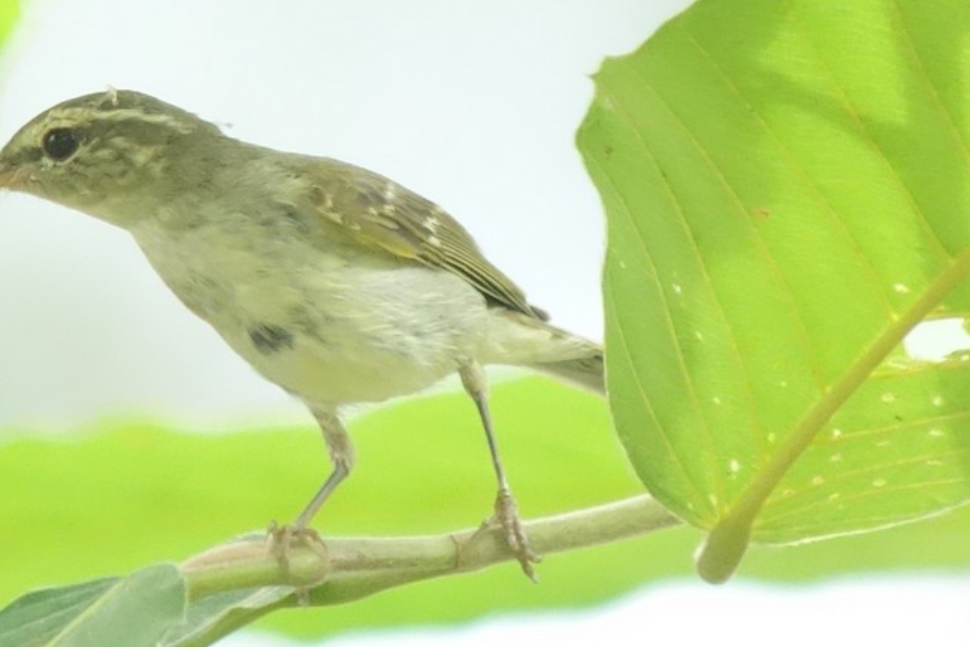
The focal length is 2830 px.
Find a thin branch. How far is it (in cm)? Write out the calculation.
Pixel: (377, 564)
Opposite edges: (192, 599), (668, 510)
Size in the image = √((668 - 192)² + (599 - 510)²) = 484 px
Actual size ≈ 6.8 cm
Depth = focal length · actual size / size in the image = 2830 · 6.8 / 484 = 39.8 cm
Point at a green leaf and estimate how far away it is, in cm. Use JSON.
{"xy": [187, 508], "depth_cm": 48.7}
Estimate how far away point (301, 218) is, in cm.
60.1
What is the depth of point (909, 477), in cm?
40.2
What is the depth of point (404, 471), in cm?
50.2
